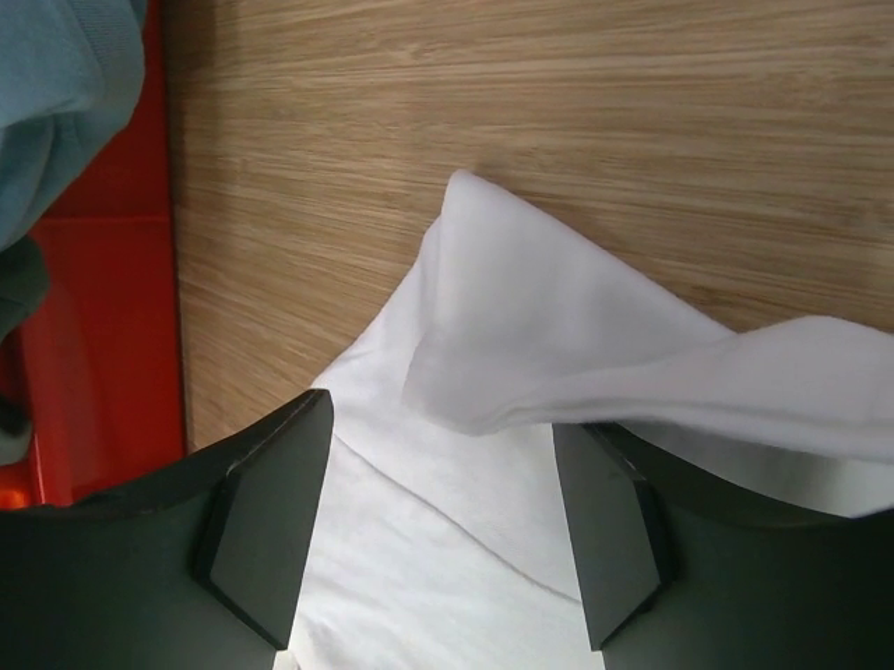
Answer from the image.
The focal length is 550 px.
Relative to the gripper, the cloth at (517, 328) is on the right.
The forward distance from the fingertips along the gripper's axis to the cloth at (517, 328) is 1.6 cm.
